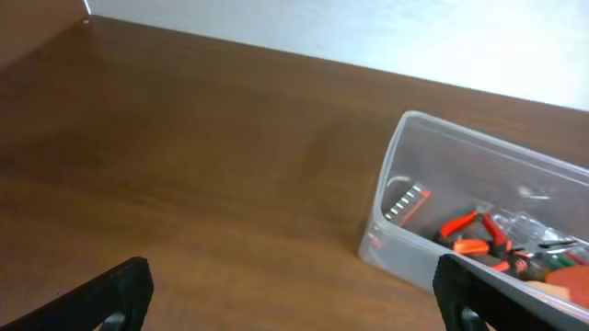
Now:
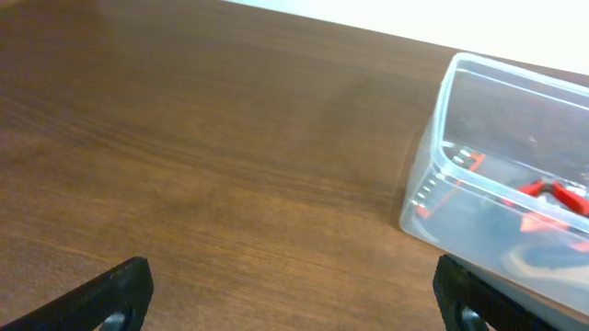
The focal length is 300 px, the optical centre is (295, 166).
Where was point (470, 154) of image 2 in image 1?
[420, 189]
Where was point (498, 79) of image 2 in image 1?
[439, 131]
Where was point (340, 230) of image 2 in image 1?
[312, 260]
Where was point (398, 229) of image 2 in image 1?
[358, 258]
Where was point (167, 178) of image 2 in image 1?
[174, 221]
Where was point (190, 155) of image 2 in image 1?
[191, 199]
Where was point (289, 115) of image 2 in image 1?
[272, 157]
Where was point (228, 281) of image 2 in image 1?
[225, 306]
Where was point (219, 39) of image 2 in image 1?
[210, 81]
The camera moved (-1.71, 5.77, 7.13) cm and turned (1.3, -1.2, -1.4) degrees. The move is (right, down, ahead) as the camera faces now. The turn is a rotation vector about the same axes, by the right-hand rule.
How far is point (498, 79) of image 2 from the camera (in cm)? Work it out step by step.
In image 1: (439, 131)
Lens distortion: small
Corrected for the turn = (439, 131) rotated by (-1.3, 1.2, 1.4) degrees = (447, 141)
Disparity in y = 141 − 79 = 62 px
Pixels from centre = 141 − 166 = -25 px
Depth = (focal length × move down − pixels from centre × move ahead) ÷ disparity = (300 × 5.77 − (-25) × 7.13) ÷ 62 = (1731 − (-178.25)) ÷ 62 = 1909.25 ÷ 62 = 30.8 cm
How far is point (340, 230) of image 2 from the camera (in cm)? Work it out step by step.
In image 1: (312, 260)
Lens distortion: small
Corrected for the turn = (312, 260) rotated by (-1.3, 1.2, 1.4) degrees = (316, 268)
Disparity in y = 268 − 230 = 38 px
Pixels from centre = 268 − 166 = 102 px
Depth = (focal length × move down − pixels from centre × move ahead) ÷ disparity = (300 × 5.77 − 102 × 7.13) ÷ 38 = (1731 − 727.26) ÷ 38 = 1003.74 ÷ 38 = 26.4 cm
